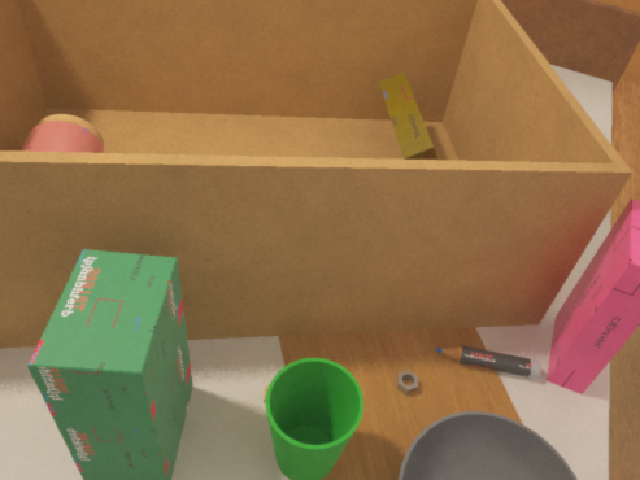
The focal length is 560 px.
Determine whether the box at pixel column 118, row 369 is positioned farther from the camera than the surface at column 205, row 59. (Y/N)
N.
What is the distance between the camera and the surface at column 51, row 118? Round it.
66 centimeters.
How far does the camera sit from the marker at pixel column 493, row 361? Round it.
56 centimeters.
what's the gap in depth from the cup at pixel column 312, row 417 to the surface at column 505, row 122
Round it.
16 centimeters.
